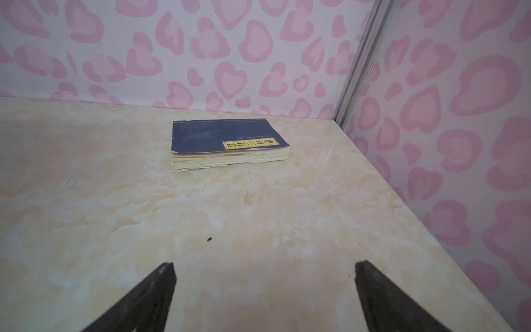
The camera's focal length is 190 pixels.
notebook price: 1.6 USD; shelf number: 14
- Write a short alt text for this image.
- A thick book with a dark blue cover lies on a cream marbled surface in front of pink heart-patterned panels.
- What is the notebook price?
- 1.6 USD
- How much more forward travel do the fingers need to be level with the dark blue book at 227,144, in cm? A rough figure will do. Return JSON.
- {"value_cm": 23}
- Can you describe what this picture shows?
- A dark blue book with a yellow label rests near the back of a cream marbled surface, with pink heart-patterned walls behind and to the right, and two dark gripper fingers in the foreground.
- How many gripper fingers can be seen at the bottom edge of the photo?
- Two
